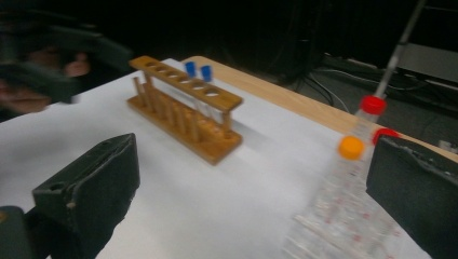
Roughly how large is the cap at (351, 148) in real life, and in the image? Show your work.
Physical size ≈ 2.1 cm
Opposite edges: (351, 136), (351, 159)
Size in the image = 159 - 136 = 23 px
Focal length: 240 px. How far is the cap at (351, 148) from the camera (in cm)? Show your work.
Distance = focal length × physical size / size in the image = 240 × 2.1 / 23 = 21.9 cm
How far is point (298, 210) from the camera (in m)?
0.29
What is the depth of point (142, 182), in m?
0.33
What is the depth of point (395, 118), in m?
1.43
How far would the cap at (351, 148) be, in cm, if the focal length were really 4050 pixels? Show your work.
Distance = focal length × physical size / size in the image = 4050 × 2.1 / 23 = 369.8 cm
